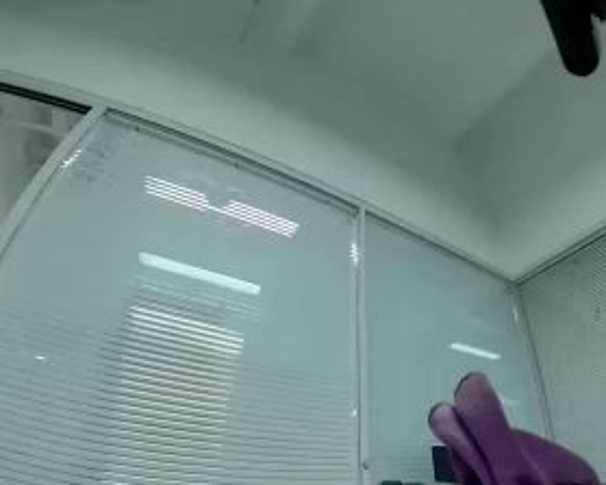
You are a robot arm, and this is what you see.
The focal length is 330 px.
Nearer to camera: the surface at (452,349), or the surface at (337,357)?
Answer:
The surface at (337,357).
How far does the surface at (424,259) lie from the point of view of this shot, in cm?
Answer:
~170 cm.
what depth is the surface at (498,114) at
Report lengths in cm.
Answer:
~271 cm.
From where this photo was taken, how far away is the surface at (372,51), in cm?
Answer:
~247 cm.
Estimate the real-world distance between the surface at (452,349) and the surface at (604,220). Report lengths in cm.
Answer:
~122 cm.
How far is the surface at (424,259) to the surface at (431,90), in cm?
Answer:
~174 cm.
